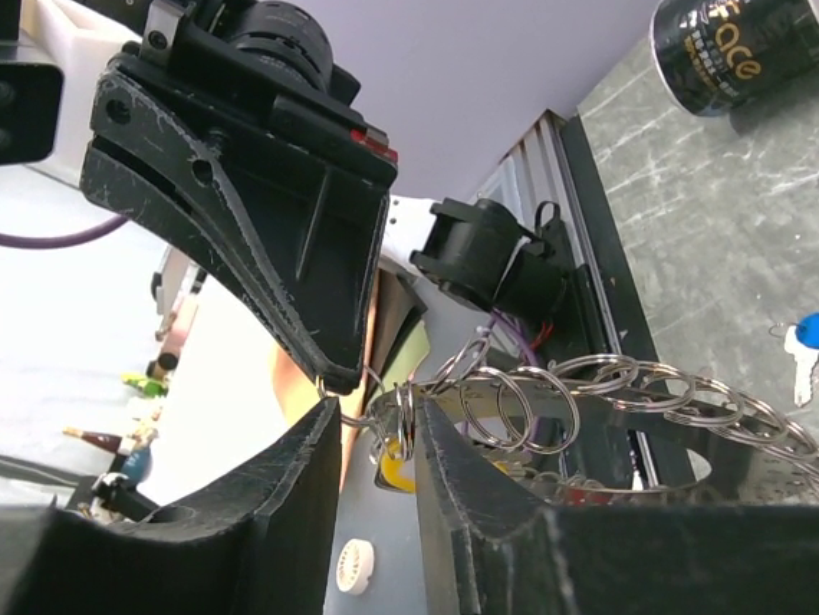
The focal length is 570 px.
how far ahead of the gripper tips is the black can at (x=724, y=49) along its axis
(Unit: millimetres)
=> 319 millimetres
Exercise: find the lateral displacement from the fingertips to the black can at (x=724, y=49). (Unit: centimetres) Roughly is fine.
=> right 23 centimetres
